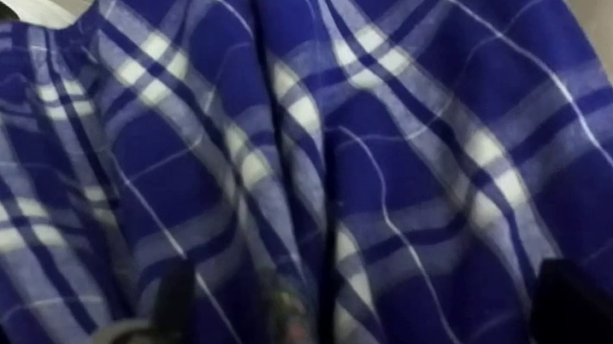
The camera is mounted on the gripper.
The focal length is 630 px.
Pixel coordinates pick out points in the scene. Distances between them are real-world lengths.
**Question:** Pixel [176, 294] to pixel [476, 295], how far?
**Answer:** The vector from pixel [176, 294] to pixel [476, 295] has a length of 8.6 cm.

**Question:** Is pixel [457, 307] more in the foreground than pixel [167, 298]? Reply YES or NO.
**Answer:** NO

**Question:** Are the camera and pixel [476, 295] less than 31 cm apart? Reply YES or NO.
**Answer:** YES

**Question:** Judging from the image, how far is pixel [529, 264] from pixel [514, 238]?
**Answer:** The estimated distance from pixel [514, 238] to pixel [529, 264] is 0.8 cm.

